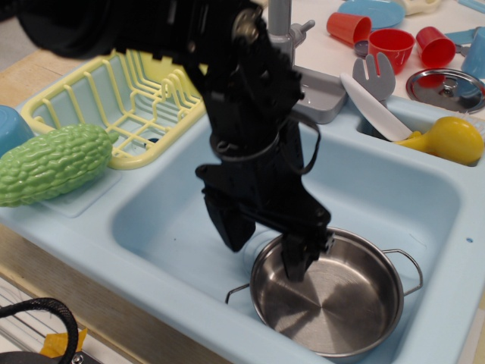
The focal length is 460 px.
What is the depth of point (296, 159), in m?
0.290
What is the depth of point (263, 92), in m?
0.226
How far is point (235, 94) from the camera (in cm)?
22.8
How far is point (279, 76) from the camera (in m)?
0.233
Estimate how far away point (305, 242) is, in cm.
27.7
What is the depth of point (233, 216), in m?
0.325
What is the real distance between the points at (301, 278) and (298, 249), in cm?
3.6
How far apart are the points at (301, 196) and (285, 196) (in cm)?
1.0
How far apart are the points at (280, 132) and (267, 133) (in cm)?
1.4
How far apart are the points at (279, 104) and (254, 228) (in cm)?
13.6
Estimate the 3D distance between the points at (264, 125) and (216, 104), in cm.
2.9
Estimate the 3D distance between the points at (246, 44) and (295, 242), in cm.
12.3
